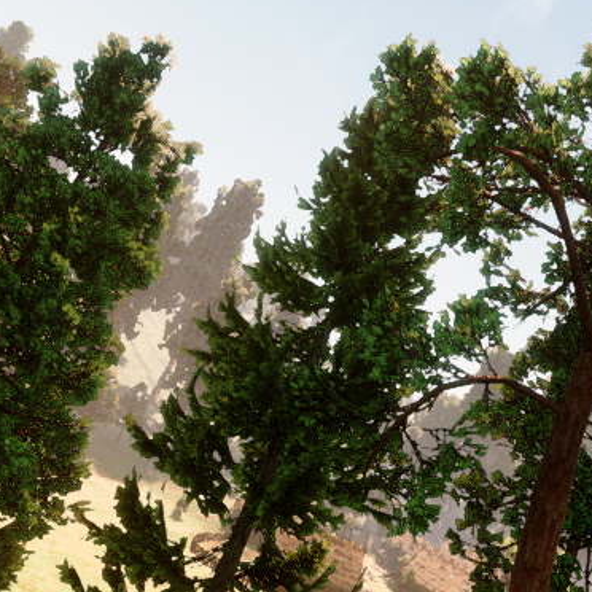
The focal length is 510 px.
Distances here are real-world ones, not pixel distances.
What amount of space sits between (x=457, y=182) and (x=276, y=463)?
11446 mm

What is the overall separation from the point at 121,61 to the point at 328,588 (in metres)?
63.3

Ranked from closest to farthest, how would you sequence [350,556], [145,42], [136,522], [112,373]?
1. [145,42]
2. [136,522]
3. [350,556]
4. [112,373]

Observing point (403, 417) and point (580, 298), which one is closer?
point (580, 298)

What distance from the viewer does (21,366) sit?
41.1ft

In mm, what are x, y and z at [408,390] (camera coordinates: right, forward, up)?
(3689, 16140, -3130)

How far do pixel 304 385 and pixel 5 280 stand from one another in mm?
7929

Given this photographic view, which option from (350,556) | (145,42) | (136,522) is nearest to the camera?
(145,42)

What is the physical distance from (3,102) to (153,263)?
28.1 m

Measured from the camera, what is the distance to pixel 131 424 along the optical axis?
17791 mm

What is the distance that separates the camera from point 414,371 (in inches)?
591

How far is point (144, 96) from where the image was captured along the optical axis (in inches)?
583

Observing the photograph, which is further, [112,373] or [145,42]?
[112,373]

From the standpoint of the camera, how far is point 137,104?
13658 millimetres

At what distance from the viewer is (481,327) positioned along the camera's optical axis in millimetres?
12435

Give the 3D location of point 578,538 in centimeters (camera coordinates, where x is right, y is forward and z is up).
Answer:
(1089, 1826, -936)

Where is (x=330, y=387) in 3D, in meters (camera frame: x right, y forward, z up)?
(0.99, 13.89, -2.59)

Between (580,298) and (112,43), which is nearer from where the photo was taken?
(580,298)

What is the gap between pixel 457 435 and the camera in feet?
36.5

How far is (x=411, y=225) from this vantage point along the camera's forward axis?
19.4m

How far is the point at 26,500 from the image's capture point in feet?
41.0

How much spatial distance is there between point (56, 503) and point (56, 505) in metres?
0.98

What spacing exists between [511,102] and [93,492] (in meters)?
69.3
